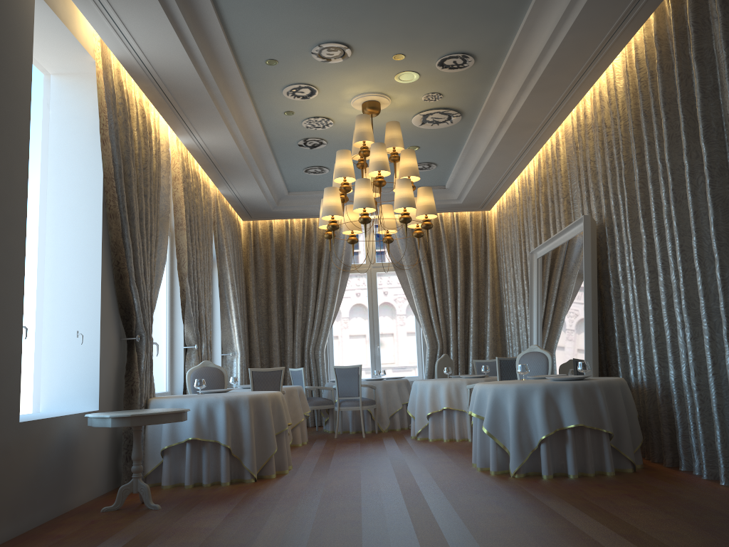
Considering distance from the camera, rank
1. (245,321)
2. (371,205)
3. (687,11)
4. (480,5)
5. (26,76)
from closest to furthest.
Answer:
(26,76) → (687,11) → (480,5) → (371,205) → (245,321)

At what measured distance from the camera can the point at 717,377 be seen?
5.01 metres

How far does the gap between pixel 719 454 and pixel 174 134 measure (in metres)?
7.12

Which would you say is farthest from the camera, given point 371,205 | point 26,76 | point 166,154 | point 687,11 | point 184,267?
point 184,267

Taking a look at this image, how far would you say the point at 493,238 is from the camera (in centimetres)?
1278

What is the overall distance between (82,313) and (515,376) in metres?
5.33

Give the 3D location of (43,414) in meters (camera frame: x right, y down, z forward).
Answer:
(-2.72, 1.20, 5.36)

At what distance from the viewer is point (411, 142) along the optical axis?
934 cm

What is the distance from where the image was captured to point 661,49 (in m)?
5.78

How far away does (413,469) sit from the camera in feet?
21.0

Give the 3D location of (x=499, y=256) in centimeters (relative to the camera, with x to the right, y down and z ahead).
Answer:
(269, -33, 1258)

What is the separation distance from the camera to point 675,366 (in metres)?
5.76

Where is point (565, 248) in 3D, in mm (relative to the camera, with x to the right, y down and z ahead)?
(2521, -308, 7914)

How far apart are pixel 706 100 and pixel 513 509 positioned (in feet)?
11.6

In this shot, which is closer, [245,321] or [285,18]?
[285,18]

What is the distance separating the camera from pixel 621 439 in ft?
18.8

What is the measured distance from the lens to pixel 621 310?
22.8 feet

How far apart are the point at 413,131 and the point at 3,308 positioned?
603 cm

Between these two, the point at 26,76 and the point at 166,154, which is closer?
the point at 26,76

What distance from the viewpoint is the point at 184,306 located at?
8597mm

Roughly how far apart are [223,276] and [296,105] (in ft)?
13.3

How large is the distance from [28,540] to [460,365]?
8894mm

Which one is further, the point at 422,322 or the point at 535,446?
the point at 422,322
